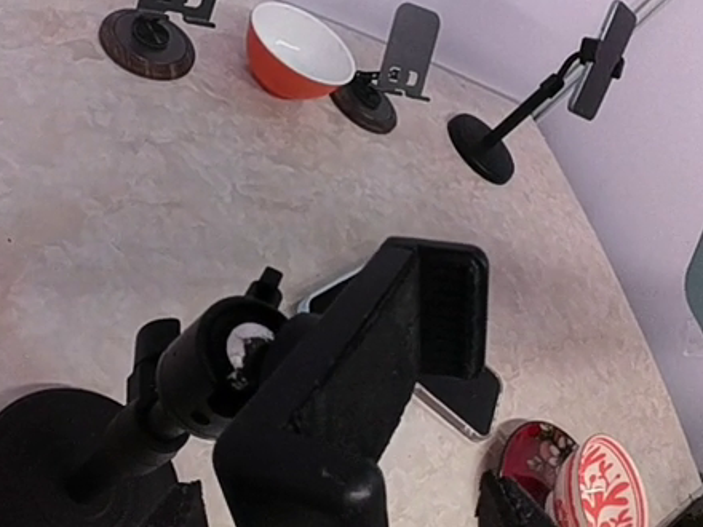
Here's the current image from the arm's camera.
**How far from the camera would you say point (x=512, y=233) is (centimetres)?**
about 67.7 centimetres

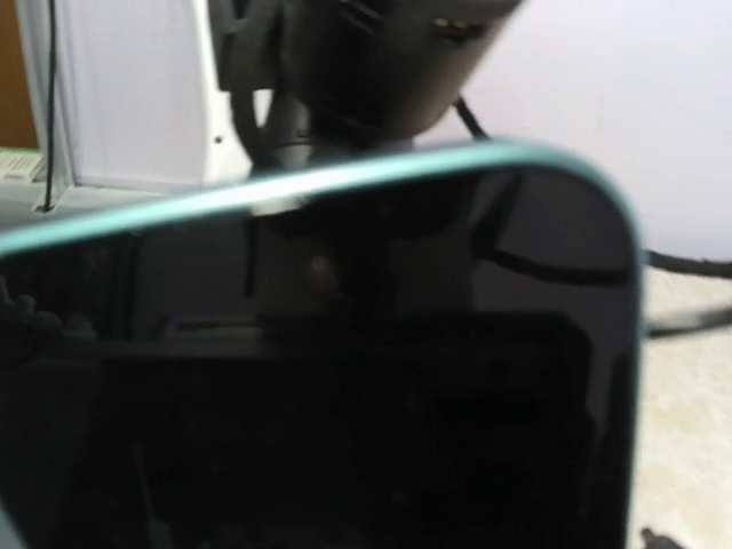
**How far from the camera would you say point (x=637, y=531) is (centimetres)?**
about 40.1 centimetres

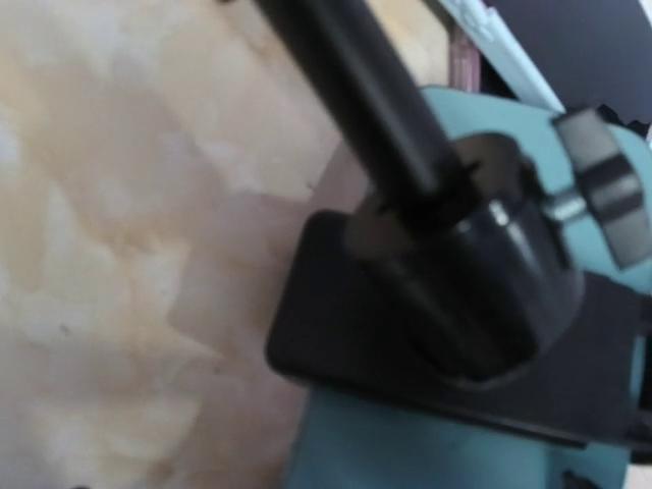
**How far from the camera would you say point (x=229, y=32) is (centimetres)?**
about 11.2 centimetres

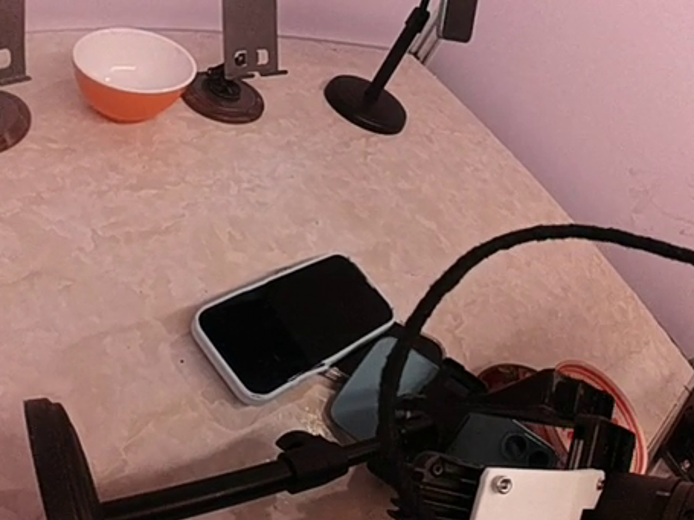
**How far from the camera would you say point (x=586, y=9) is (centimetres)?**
about 73.9 centimetres

